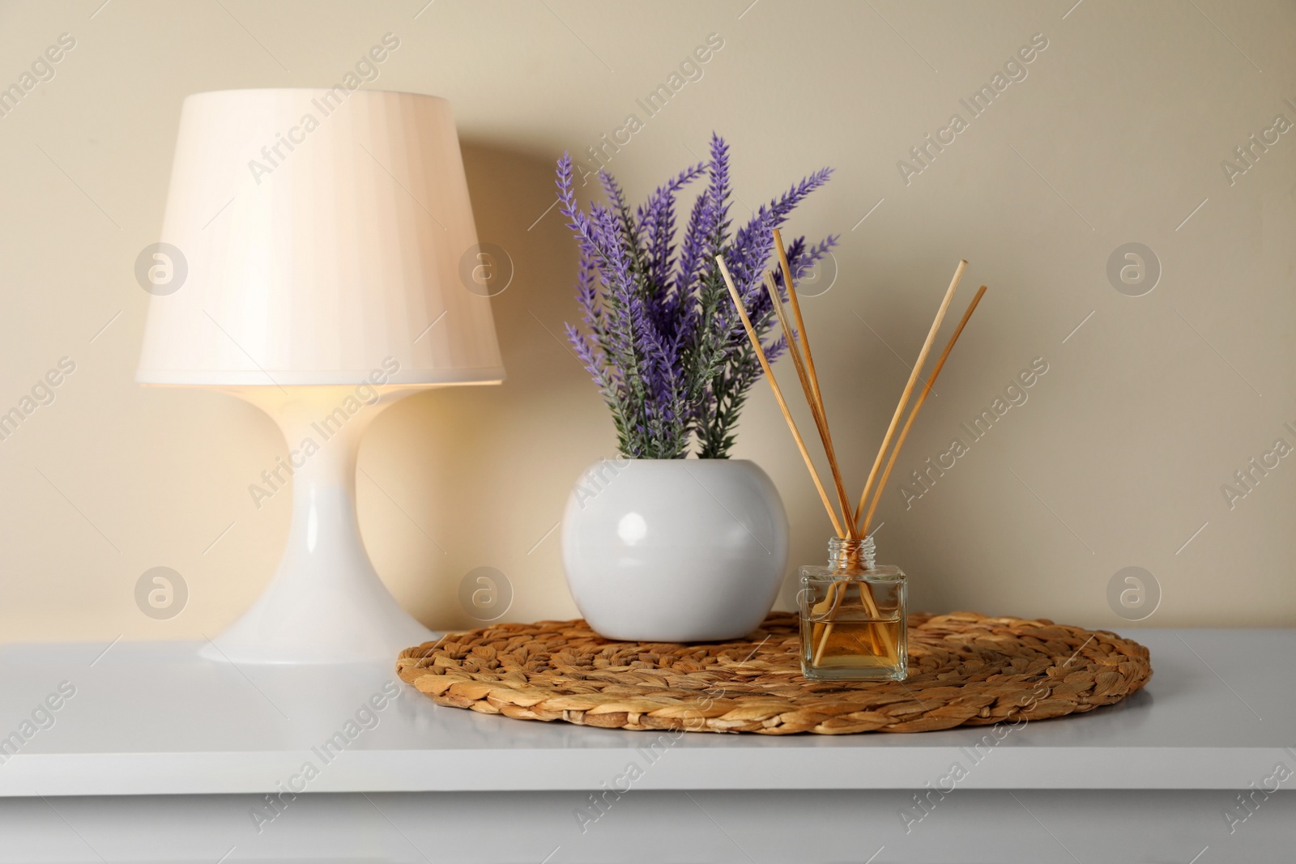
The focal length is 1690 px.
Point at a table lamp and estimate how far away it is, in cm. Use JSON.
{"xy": [319, 319], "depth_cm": 87.5}
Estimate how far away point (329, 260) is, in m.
0.88
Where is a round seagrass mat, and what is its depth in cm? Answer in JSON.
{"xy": [775, 680], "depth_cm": 81.1}
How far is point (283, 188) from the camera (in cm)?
88.3
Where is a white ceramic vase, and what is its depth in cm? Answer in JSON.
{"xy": [674, 546], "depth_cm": 86.5}
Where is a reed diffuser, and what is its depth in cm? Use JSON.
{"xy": [852, 572], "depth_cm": 81.8}
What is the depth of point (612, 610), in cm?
88.4
